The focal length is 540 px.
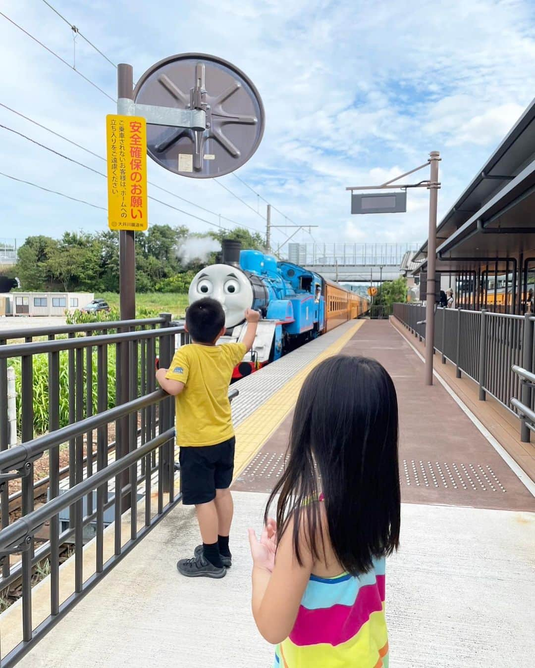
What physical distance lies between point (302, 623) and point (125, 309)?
2.68 metres

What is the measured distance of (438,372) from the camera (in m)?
10.1

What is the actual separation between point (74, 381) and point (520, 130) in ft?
20.7

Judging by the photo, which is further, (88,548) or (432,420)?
(432,420)

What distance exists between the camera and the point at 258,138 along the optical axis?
4.07 metres

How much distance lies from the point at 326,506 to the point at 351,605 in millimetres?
240

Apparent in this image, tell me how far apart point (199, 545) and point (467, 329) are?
21.4 feet

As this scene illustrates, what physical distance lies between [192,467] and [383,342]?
14589mm

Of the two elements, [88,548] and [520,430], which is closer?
[88,548]

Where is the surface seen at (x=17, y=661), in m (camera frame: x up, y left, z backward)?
(-1.22, 0.93, -2.02)

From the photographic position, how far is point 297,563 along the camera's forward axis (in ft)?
3.70

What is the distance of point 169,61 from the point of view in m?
3.73

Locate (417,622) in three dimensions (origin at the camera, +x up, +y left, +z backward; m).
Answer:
(-1.27, -0.66, -2.40)

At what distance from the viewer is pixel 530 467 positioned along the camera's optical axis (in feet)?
14.5

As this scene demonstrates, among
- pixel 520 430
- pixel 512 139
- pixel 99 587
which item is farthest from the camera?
pixel 512 139

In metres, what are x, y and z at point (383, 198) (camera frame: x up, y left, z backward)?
(2.19, -1.87, -8.80)

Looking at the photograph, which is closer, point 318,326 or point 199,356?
point 199,356

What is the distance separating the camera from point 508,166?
9.38 meters

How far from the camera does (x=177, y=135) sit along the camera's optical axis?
377 cm

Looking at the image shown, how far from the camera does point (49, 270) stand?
42.9 meters

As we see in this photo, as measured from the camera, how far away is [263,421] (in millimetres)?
5980

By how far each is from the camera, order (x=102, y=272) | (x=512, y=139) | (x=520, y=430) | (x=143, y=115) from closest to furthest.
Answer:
1. (x=143, y=115)
2. (x=520, y=430)
3. (x=512, y=139)
4. (x=102, y=272)

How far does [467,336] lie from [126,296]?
637cm
